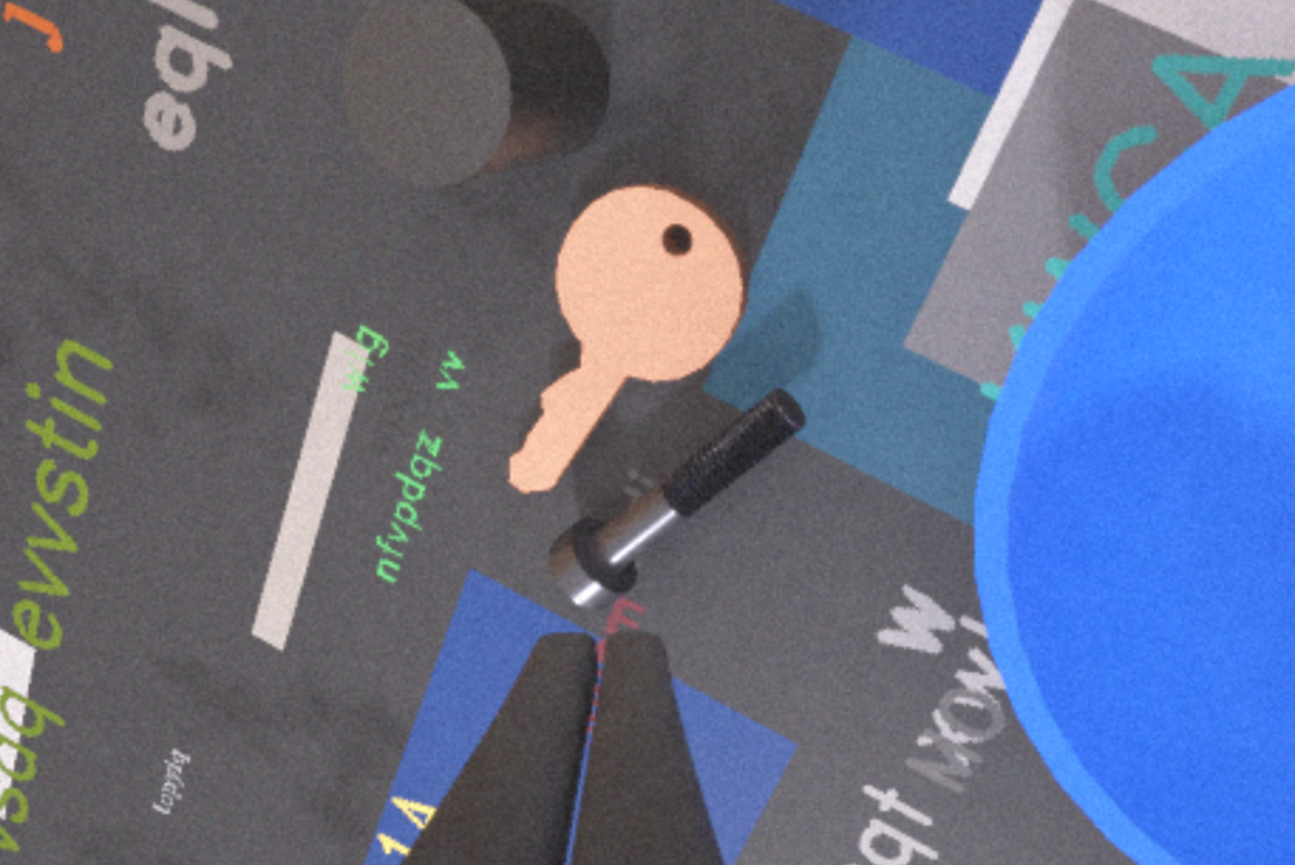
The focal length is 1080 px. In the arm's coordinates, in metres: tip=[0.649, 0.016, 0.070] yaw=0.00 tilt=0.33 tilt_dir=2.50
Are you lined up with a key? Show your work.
Key: pixel (633, 313)
Going straight down, the gripper lands at: (698, 527)
Error right in the picture ≈ -0.006 m
Error up in the picture ≈ 0.030 m
Picture right, in the arm's axes = (cos(yaw), sin(yaw)) = (cos(0.00), sin(0.00)) = (1.000, 0.000)
Picture up, in the arm's axes = (-sin(yaw), cos(yaw)) = (0.000, 1.000)
Move = error right × picture right + error up × picture up = -0.006 × (1.000, 0.000) + 0.030 × (0.000, 1.000) = (-0.006, 0.030) m
New position = tip + move = (0.649, 0.016) + (-0.006, 0.030) = (0.643, 0.046) m
Length of the move = √((-0.006)² + 0.030²) = 0.031 m
Lined up (within 0.02 m)? 0.031 ≥ 0.02, so no
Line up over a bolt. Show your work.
Bolt: pixel (610, 551)
Going straight down, the gripper lands at: (698, 527)
Error right in the picture ≈ -0.009 m
Error up in the picture ≈ 0.000 m
Picture right, in the arm's axes = (cos(yaw), sin(yaw)) = (cos(0.00), sin(0.00)) = (1.000, 0.000)
Picture up, in the arm's axes = (-sin(yaw), cos(yaw)) = (0.000, 1.000)
Move = error right × picture right + error up × picture up = -0.009 × (1.000, 0.000) + 0.000 × (0.000, 1.000) = (-0.009, 0.000) m
New position = tip + move = (0.649, 0.016) + (-0.009, 0.000) = (0.640, 0.016) m
Length of the move = √((-0.009)² + 0.000²) = 0.009 m
Already lined up (within 0.02 m)? 0.009 < 0.02, so yes
